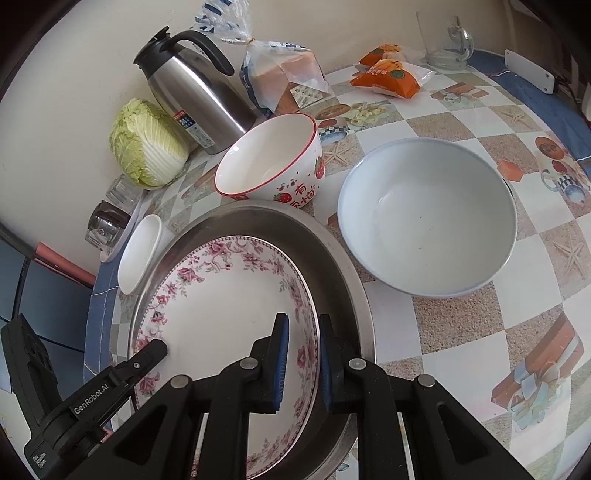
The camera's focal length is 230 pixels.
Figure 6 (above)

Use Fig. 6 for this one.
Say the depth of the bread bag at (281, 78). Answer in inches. around 9.7 inches
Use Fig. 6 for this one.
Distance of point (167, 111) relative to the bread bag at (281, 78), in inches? around 8.6 inches
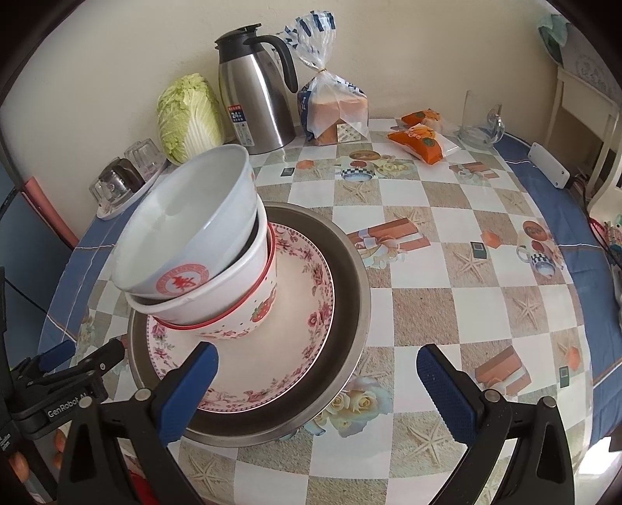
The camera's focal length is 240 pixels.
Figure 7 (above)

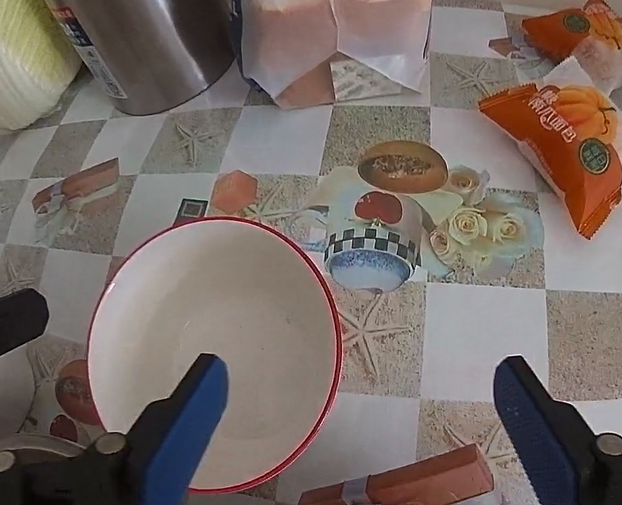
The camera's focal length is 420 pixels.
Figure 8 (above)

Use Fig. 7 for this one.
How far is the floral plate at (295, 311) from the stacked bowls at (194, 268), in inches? around 4.7 inches
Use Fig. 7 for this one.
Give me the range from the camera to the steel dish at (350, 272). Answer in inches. around 7.3 inches
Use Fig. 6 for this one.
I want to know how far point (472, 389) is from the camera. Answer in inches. around 3.8 inches
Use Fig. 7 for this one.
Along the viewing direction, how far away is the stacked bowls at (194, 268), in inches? around 3.9 inches
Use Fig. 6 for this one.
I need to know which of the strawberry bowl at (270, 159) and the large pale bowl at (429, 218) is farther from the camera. the strawberry bowl
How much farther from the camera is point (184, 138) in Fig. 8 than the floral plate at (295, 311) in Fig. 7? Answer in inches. 3.1 inches
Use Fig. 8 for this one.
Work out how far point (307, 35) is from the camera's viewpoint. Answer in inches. around 7.8 inches
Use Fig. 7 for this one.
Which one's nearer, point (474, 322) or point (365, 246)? point (474, 322)
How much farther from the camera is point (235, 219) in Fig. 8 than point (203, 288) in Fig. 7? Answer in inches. 2.6 inches
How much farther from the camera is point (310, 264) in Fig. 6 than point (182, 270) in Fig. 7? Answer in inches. 1.5 inches
